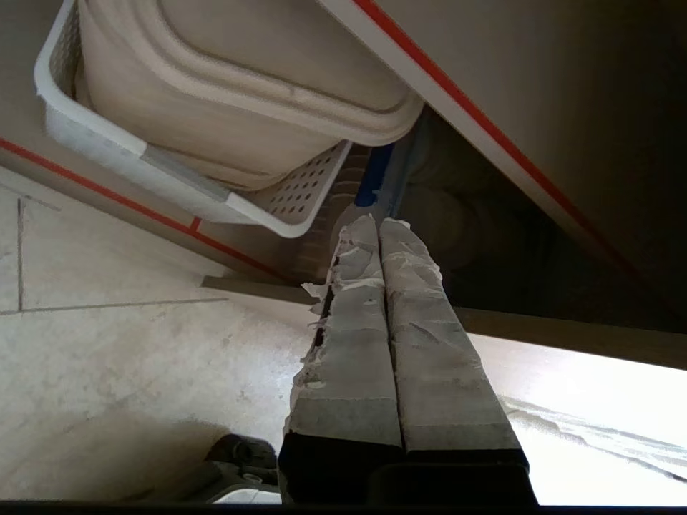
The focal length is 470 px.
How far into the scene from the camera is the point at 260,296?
484 mm

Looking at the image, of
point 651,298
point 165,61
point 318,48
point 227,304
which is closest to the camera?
point 165,61

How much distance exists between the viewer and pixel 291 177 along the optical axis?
540mm

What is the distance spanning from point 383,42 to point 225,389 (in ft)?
1.974

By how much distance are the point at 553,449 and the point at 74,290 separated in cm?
130.4

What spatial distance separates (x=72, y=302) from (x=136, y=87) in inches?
14.49

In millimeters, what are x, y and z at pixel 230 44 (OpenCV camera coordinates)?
(-70, -130, 282)

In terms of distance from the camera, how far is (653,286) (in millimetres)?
450

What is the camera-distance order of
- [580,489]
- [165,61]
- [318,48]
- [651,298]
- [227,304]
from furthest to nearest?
[580,489] → [227,304] → [651,298] → [318,48] → [165,61]

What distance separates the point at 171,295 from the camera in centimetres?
65.8

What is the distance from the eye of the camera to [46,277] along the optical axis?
1.843 ft

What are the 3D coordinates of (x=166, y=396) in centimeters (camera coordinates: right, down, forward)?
(-25.4, 19.9, 65.2)

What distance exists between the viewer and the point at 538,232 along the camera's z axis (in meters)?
0.660

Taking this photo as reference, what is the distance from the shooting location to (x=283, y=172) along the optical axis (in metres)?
0.495

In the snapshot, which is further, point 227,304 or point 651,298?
point 227,304

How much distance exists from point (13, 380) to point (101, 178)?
26.9 cm

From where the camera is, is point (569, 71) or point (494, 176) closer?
point (569, 71)

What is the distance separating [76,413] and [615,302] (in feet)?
2.315

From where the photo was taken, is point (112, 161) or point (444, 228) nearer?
point (112, 161)

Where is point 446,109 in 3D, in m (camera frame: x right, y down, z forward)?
(0.061, -0.088, 0.275)

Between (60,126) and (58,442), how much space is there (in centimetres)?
39.6

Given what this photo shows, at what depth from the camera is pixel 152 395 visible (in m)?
0.641

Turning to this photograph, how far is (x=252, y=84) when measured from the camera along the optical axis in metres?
0.295
